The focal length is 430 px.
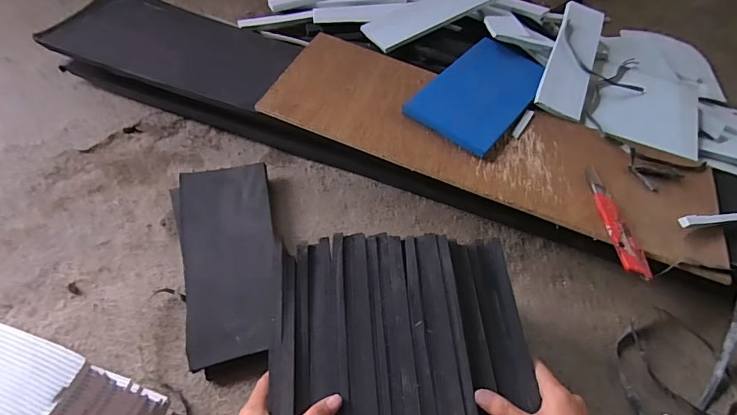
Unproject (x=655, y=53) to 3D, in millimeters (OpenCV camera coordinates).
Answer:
(599, -322, 869)

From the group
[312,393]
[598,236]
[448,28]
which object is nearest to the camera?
[312,393]

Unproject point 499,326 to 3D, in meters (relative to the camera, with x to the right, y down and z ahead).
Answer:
(0.131, 0.117, 0.426)

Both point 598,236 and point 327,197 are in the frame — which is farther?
point 327,197

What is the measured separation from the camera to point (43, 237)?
60.4 cm

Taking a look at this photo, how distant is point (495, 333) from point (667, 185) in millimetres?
412

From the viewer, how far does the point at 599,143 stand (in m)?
0.676

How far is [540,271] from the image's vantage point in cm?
62.3

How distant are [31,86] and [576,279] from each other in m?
0.949

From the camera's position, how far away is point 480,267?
1.500 ft

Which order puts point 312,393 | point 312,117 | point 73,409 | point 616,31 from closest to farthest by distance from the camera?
point 73,409
point 312,393
point 312,117
point 616,31

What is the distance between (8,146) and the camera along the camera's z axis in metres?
0.672

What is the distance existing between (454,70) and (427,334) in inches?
19.39

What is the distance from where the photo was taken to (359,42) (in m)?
0.790

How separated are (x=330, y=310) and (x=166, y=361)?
0.820ft

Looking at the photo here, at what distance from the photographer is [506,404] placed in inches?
13.98

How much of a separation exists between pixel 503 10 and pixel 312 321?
29.64 inches

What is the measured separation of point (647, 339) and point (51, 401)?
2.203ft

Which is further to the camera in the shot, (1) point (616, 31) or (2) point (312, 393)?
(1) point (616, 31)

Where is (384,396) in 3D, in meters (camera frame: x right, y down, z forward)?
(0.014, 0.161, 0.372)

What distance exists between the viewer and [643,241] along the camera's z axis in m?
0.574

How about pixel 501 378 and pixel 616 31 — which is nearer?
pixel 501 378

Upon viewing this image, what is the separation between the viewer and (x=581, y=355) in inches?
21.82
